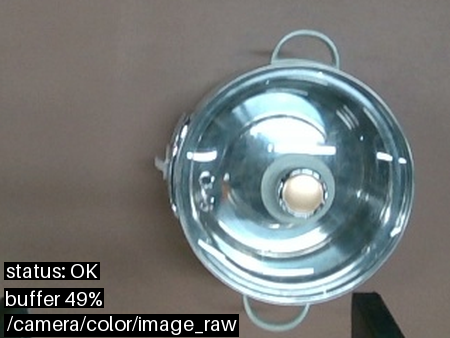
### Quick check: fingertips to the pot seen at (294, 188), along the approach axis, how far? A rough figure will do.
Approximately 0.33 meters.

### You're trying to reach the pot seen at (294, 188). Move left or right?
Right.

